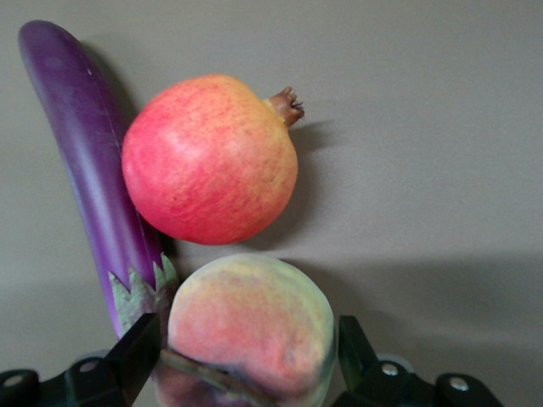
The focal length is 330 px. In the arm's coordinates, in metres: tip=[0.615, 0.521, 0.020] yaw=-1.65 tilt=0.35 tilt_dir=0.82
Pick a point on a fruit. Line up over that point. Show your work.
Fruit: at (209, 161)
Going straight down, the gripper lands at: (252, 324)
Offset right in the image ≈ -0.002 m
Offset up in the image ≈ 0.073 m
Image right, in the arm's axes = (cos(yaw), sin(yaw)) = (cos(-1.65), sin(-1.65)) = (-0.079, -0.997)
Image up, in the arm's axes = (-sin(yaw), cos(yaw)) = (0.997, -0.079)
Move = offset right · image right + offset up · image up = -0.002 · (-0.079, -0.997) + 0.073 · (0.997, -0.079) = (0.073, -0.004) m
Target = tip + move = (0.615, 0.521) + (0.073, -0.004) = (0.688, 0.517) m
Length of the move = √(0.073² + (-0.004)²) = 0.073 m
Lined up to begin with (within 0.02 m)? 0.073 ≥ 0.02, so no
